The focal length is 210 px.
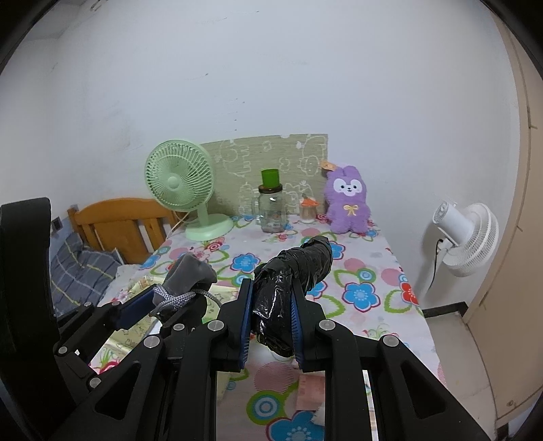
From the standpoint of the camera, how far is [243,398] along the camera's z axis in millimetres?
226

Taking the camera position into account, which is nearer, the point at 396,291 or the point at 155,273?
the point at 396,291

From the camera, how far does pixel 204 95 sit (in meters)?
0.581

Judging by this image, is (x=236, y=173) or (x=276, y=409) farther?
(x=236, y=173)

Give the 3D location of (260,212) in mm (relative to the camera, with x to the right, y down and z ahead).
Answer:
(-28, -59, 621)

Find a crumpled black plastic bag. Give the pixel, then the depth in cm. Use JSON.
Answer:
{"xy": [274, 291], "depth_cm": 11.4}

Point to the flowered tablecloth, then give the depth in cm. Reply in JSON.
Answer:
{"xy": [367, 291], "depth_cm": 38.6}

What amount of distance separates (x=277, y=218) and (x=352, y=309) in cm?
35.1

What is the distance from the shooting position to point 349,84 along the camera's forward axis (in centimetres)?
50.8

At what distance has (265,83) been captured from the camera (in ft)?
1.793

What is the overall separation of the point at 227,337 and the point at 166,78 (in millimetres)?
851

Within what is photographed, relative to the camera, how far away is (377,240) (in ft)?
1.799

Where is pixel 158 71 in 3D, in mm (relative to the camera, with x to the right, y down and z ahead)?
(-417, -606, 527)

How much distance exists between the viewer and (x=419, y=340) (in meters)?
0.256

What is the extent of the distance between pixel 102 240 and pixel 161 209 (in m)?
0.583

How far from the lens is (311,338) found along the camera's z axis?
0.074 metres

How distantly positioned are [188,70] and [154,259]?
0.656 m

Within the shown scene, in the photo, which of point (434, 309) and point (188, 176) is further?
point (434, 309)

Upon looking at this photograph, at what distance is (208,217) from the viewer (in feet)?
2.237
